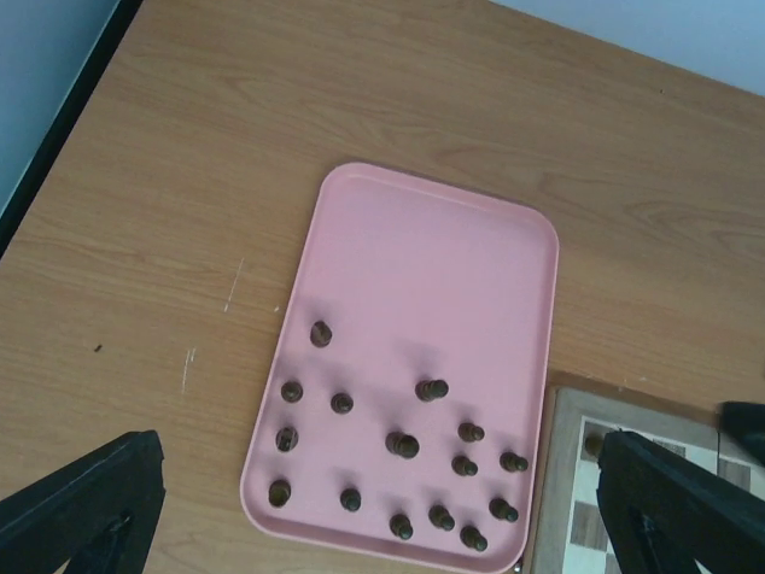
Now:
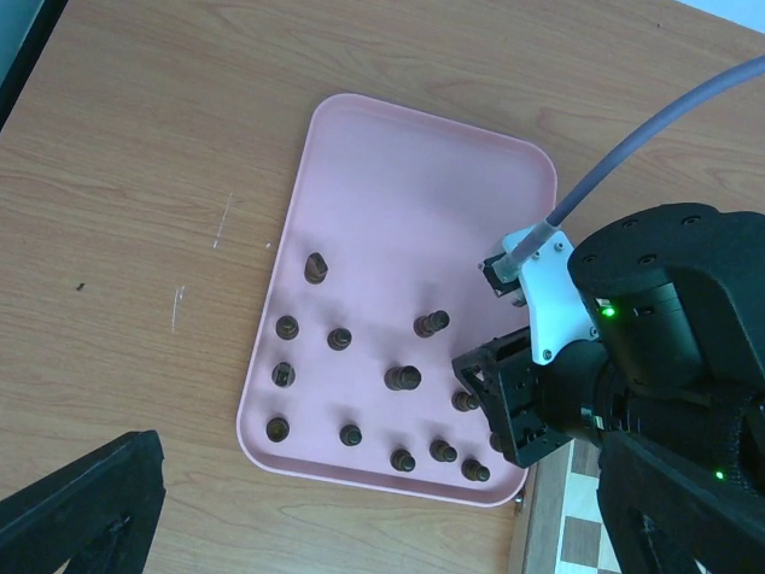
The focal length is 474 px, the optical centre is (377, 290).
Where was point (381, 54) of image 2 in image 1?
[390, 123]
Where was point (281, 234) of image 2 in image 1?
[289, 299]
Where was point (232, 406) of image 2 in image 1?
[237, 468]
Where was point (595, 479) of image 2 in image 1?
[595, 551]
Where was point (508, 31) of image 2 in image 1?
[513, 99]
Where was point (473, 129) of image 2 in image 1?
[477, 196]
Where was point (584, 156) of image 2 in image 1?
[587, 220]
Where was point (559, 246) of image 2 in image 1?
moved
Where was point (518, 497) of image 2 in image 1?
[516, 566]
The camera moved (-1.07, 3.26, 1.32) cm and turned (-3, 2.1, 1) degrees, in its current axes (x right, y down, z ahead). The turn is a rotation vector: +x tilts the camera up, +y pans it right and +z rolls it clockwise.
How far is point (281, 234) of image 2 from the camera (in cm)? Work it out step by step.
In image 1: (289, 299)
Lens distortion: small
Corrected for the turn = (289, 299) rotated by (3, -2.1, -1) degrees = (271, 276)
Shift in y = 276 - 234 = 42 px
Pixels from centre = 276 - 290 = -14 px
Depth = (focal length * move down - pixels from centre * move ahead) / shift = (474 * 3.26 - (-14) * 1.32) / 42 = (1545.24 - (-18.48)) / 42 = 1563.72 / 42 = 37.2 cm
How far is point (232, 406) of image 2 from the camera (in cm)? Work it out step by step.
In image 1: (237, 468)
Lens distortion: small
Corrected for the turn = (237, 468) rotated by (3, -2.1, -1) degrees = (224, 445)
Shift in y = 445 - 406 = 39 px
Pixels from centre = 445 - 290 = 155 px
Depth = (focal length * move down - pixels from centre * move ahead) / shift = (474 * 3.26 - 155 * 1.32) / 39 = (1545.24 - 204.6) / 39 = 1340.64 / 39 = 34.4 cm
